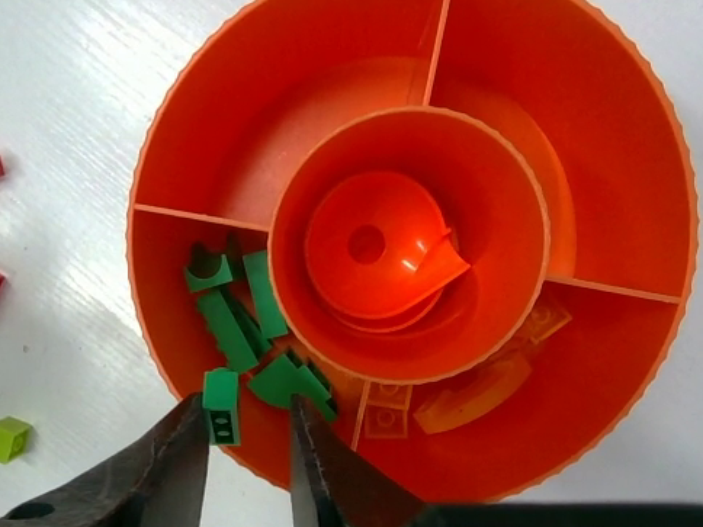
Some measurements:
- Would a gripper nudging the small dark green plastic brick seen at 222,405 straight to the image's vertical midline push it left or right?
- Right.
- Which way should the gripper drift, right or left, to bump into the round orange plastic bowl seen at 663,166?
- Right.
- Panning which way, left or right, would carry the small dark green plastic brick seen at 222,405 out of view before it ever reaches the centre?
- Right.
